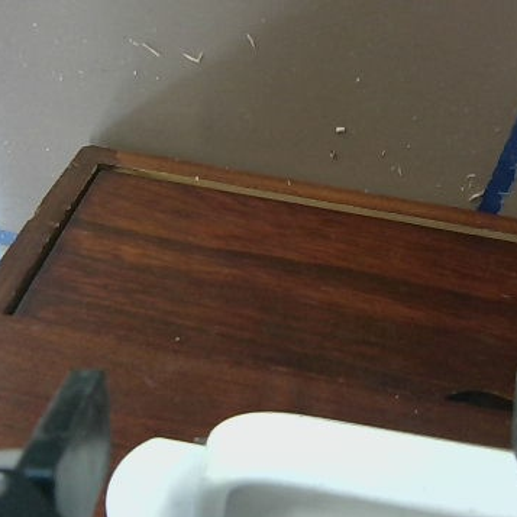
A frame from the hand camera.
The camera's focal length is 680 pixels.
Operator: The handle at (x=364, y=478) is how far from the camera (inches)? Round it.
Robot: 7 inches
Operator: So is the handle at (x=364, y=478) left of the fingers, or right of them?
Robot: Right
